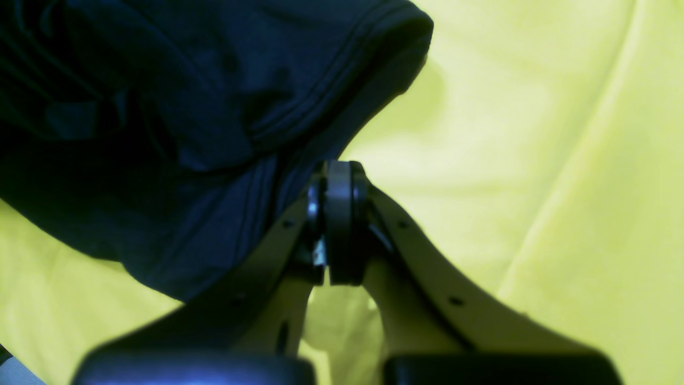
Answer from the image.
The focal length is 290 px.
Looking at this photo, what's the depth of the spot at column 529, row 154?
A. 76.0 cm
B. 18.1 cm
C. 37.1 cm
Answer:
B. 18.1 cm
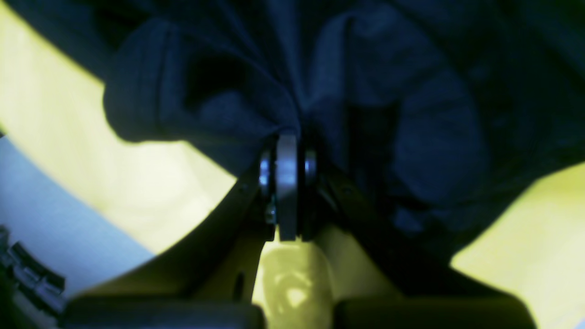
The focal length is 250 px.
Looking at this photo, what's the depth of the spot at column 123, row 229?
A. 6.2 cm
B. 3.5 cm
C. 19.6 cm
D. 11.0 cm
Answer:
C. 19.6 cm
